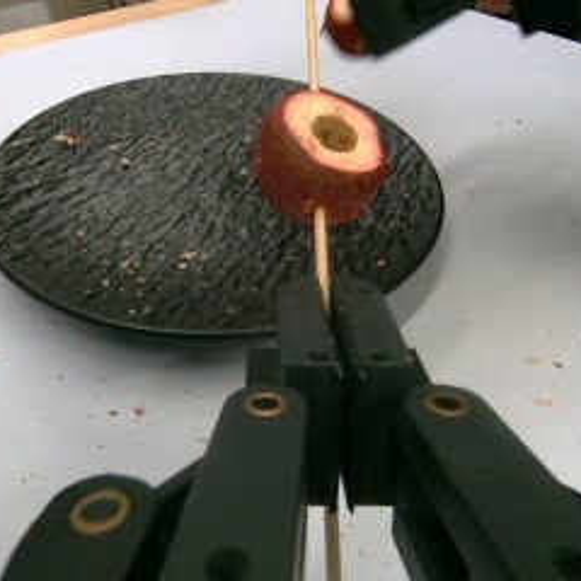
Operator: How far should the jaws open to grab the fruit at (323, 163) (millimetres)?
Robot: The fruit at (323, 163): about 24mm.
Operator: Please compare the black plate at (129, 226) and the fruit at (323, 163) and say which is nearer to the camera.
Robot: The fruit, it seems.
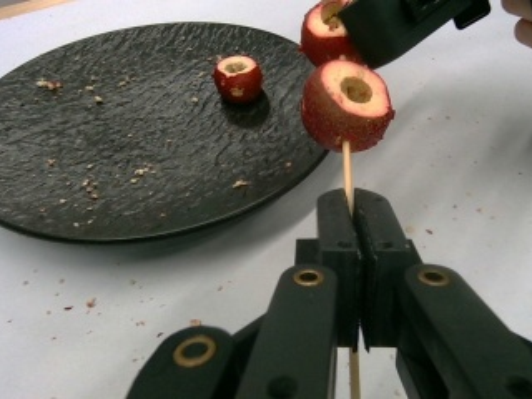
Operator: Please compare the fruit at (344, 103) and the black plate at (120, 170) and say which is nearer to the camera.
Robot: The fruit, it seems.
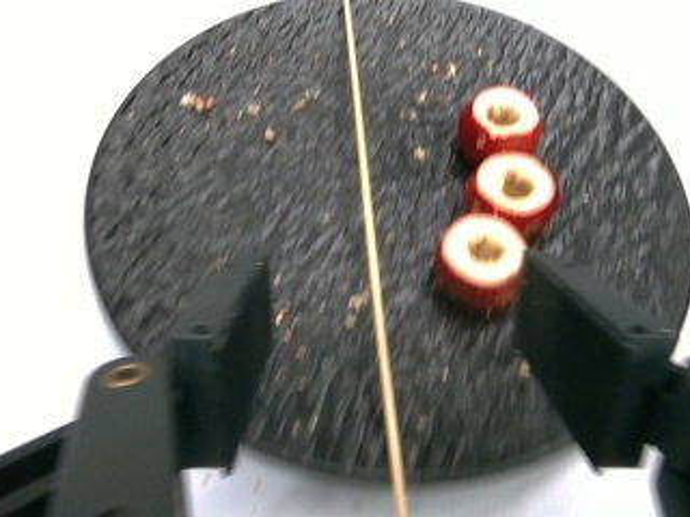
Operator: Please compare the thin wooden skewer at (397, 472) and the black plate at (203, 192) and say which is nearer to the camera.
Robot: The thin wooden skewer, it seems.
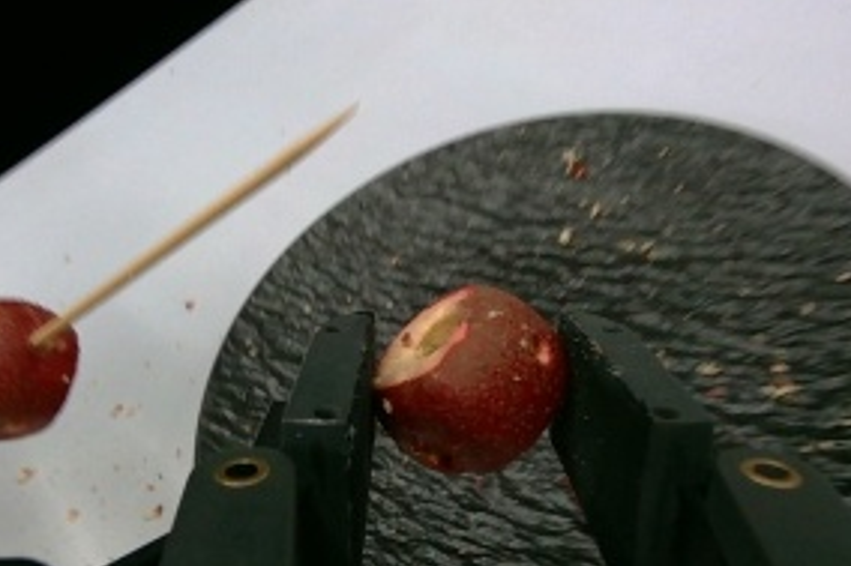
Operator: Please compare the thin wooden skewer at (319, 136) and the fruit at (471, 363) and say which is nearer to the camera.
Robot: The fruit, it seems.
